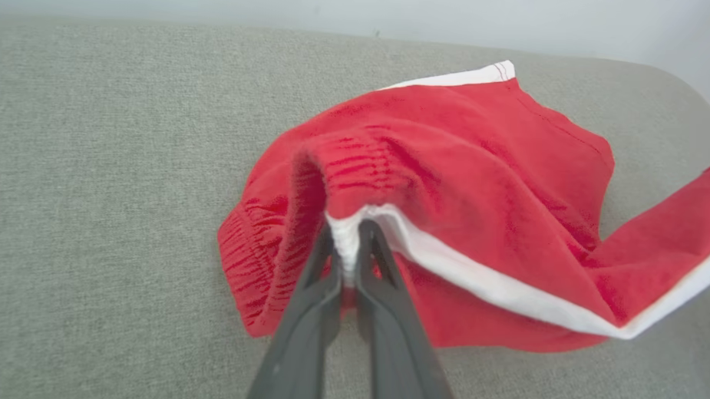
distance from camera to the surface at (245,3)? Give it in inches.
16.3 inches
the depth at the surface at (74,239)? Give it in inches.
6.4 inches
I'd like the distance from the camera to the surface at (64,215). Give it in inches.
6.5 inches
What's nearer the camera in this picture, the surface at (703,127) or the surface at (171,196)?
the surface at (171,196)
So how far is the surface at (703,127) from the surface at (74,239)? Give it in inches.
22.5 inches
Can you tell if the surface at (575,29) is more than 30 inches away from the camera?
no
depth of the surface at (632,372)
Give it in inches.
8.4 inches
